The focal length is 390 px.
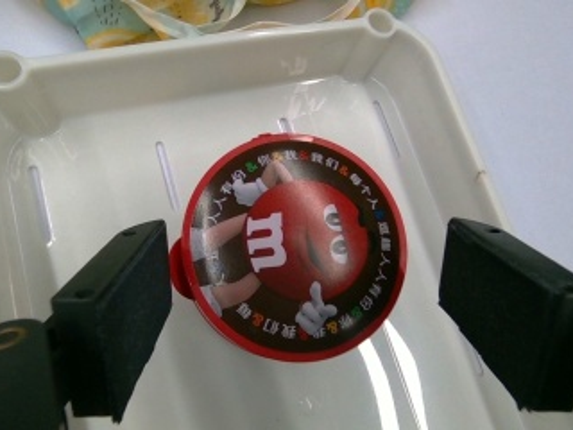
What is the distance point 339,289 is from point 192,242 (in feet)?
0.136

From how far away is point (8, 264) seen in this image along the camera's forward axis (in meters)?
0.142

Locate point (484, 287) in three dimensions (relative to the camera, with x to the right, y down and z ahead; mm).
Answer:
(42, 15, 83)

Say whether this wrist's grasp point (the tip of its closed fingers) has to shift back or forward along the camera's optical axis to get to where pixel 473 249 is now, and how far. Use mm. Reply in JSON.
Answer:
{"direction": "back", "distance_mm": 27}

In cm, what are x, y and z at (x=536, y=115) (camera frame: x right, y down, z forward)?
(15.8, -6.3, 25.1)

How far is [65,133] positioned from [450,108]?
18.1cm

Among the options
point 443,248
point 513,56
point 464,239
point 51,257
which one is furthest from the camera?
point 513,56

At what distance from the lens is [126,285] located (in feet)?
0.233

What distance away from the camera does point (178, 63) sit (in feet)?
0.546

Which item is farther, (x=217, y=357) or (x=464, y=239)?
(x=217, y=357)

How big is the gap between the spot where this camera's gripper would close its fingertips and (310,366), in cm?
9.1

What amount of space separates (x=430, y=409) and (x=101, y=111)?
210 mm

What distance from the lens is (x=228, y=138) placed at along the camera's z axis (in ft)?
0.636

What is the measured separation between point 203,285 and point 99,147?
0.112 metres

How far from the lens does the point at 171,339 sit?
6.53 inches

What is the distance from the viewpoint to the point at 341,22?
0.181 m

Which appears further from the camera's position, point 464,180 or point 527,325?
point 464,180

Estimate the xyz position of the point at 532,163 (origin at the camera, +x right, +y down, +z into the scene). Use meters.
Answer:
(0.150, -0.031, 0.241)

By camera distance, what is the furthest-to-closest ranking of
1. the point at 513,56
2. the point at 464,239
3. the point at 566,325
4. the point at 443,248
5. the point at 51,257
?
1. the point at 513,56
2. the point at 443,248
3. the point at 51,257
4. the point at 464,239
5. the point at 566,325

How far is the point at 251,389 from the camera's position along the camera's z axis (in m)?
0.169

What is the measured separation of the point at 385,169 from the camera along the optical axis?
8.35 inches

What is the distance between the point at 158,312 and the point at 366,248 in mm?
58

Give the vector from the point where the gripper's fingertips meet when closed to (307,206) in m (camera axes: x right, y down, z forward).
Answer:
(0.001, -0.009, -0.002)

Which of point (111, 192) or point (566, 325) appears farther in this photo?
point (111, 192)

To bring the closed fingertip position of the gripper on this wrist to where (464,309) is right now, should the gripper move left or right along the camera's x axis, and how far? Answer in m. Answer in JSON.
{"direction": "right", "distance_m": 0.036}

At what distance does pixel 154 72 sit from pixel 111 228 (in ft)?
0.233

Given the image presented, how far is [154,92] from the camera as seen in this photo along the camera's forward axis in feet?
0.589
